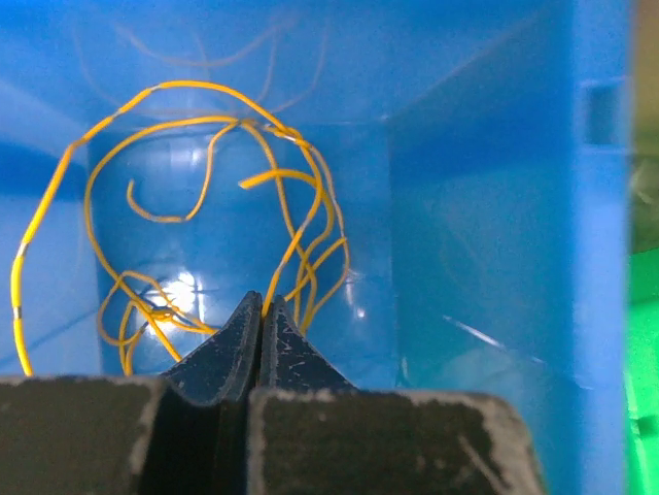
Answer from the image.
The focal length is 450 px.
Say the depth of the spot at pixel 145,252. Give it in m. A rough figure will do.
0.18 meters
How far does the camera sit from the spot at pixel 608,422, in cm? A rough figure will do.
9 centimeters
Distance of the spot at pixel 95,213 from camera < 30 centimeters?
Yes
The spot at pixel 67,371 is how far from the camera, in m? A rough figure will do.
0.15 meters
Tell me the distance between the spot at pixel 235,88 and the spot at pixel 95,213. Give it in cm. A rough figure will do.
8 centimeters
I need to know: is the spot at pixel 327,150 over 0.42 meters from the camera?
No
